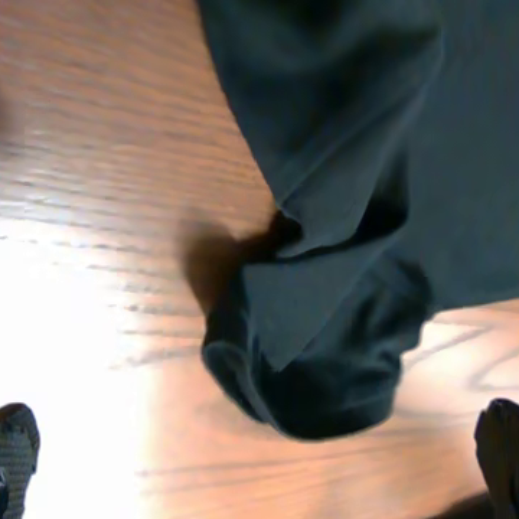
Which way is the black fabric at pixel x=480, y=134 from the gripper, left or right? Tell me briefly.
Right, that's it.
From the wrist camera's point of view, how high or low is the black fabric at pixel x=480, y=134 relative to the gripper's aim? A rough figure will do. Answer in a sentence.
Offset is 3 cm up.
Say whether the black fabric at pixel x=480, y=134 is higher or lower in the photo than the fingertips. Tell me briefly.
In the photo, the black fabric at pixel x=480, y=134 appears higher than the fingertips.
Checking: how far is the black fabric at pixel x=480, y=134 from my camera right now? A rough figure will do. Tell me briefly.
Close to 22 cm.
